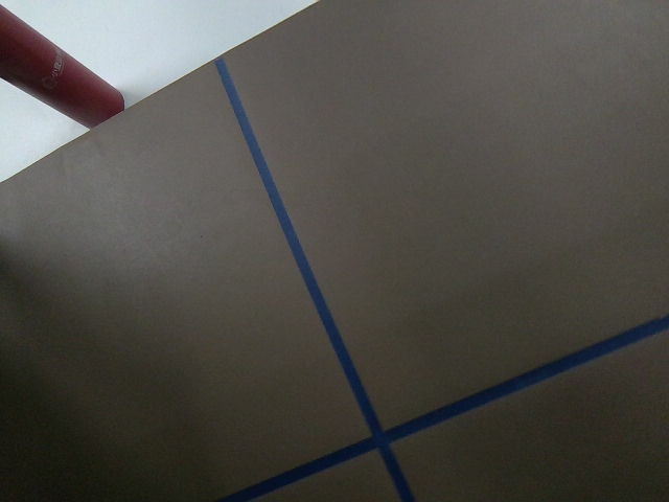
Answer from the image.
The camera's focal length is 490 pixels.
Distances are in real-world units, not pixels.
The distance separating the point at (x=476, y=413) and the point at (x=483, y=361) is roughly 4.0 cm.
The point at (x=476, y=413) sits 37.8 cm from the camera.
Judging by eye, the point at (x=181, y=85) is 49.9 cm from the camera.
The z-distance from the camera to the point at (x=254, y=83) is 47.9 cm.
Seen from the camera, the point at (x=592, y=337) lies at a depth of 36.7 cm.
